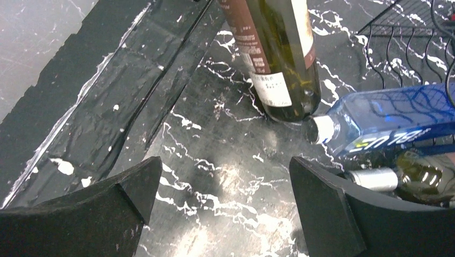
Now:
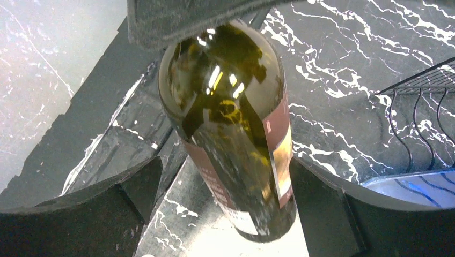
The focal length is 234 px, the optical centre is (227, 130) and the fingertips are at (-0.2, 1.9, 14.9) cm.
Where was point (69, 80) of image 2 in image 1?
[80, 3]
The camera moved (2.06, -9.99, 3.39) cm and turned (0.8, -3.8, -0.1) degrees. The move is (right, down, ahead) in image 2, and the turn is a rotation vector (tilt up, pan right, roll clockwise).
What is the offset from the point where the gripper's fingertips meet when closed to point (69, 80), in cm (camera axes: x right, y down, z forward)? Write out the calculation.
Same point in image 1: (80, 3)
Lens distortion: small
With the camera's turn undone = (80, 3) rotated by (-0.8, 3.8, 0.1) degrees = (102, 12)
Parallax in y = 12 - 80 = -68 px
Pixels from centre = 12 - 130 = -118 px
Depth = (focal length * move down - pixels from centre * move ahead) / parallax = (234 * (-9.99) - (-118) * 3.39) / (-68) = (-2337.66 - (-400.02)) / (-68) = -1937.64 / (-68) = 28.5 cm
Right of the camera ~ -19.6 cm
Down from the camera ~ -6.2 cm
From the fingertips = (right, down, depth) - fingertips = (-19.6, -6.2, 28.5) - (-0.2, 1.9, 14.9) = (-19.4, -8.1, 13.6) cm
Between the fingers? no
